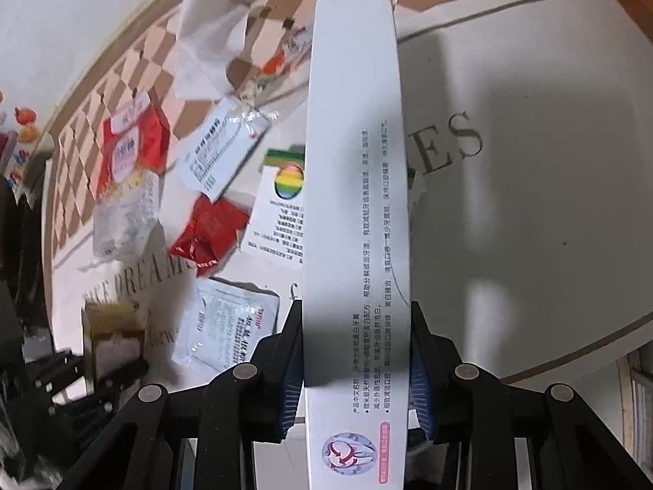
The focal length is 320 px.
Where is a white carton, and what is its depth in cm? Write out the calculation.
Pixel: (355, 291)
Endpoints: (304, 248), (408, 248)
Apparent span = 408 - 304 = 104 px
Physical span ~ 3.4 cm
Depth = focal length * physical span / apparent span = 320 * 3.4 / 104 = 10.5 cm
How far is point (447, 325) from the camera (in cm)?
16.1
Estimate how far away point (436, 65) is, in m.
0.185
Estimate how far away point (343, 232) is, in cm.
10.6
